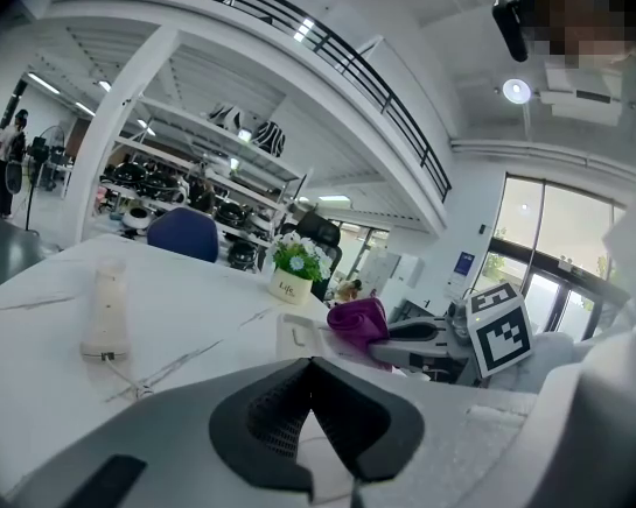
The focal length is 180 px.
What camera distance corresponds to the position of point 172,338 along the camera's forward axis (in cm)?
17.1

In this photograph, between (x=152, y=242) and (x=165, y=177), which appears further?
(x=165, y=177)

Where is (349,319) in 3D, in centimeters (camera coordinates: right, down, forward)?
(4.3, 8.8, 22.4)

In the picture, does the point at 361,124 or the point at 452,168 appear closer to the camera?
the point at 361,124

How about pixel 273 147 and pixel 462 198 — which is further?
pixel 462 198

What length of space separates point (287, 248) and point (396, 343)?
0.34 m

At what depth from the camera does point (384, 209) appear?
4.22 m

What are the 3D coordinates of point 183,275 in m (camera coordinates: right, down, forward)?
(-0.311, 0.046, 0.345)

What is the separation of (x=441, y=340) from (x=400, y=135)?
3.29 m

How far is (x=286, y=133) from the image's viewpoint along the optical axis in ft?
9.10

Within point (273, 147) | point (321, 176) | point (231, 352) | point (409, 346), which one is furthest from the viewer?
point (321, 176)

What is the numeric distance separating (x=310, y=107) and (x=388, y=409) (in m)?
2.35

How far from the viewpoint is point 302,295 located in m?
0.49

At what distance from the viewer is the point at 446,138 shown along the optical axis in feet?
10.49

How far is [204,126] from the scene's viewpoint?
49.69 inches

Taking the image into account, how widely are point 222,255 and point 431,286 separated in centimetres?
373.3

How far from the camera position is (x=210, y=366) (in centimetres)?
16.5

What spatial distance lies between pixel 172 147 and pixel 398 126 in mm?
6300

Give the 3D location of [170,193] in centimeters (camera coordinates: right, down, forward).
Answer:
(-136.6, -59.3, 132.4)

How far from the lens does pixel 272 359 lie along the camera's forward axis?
22.9cm

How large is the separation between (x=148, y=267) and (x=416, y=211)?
354.6cm

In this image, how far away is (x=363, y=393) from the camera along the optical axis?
6.3 centimetres

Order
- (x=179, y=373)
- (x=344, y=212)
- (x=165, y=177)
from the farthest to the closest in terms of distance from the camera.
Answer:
(x=344, y=212)
(x=165, y=177)
(x=179, y=373)
